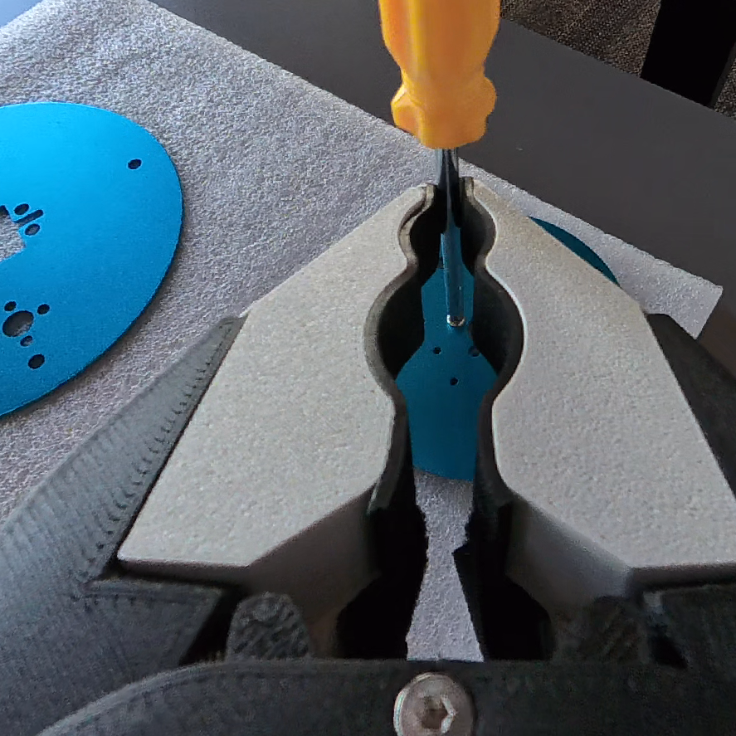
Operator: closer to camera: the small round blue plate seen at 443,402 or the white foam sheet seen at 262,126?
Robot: The small round blue plate
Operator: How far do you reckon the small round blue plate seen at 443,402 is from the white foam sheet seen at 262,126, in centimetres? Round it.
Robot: 12 cm
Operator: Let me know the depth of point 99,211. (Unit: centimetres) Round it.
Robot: 22 cm
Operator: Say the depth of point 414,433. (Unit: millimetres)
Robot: 172 mm
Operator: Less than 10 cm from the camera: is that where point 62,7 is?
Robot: No
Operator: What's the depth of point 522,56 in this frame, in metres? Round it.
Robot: 0.23 m
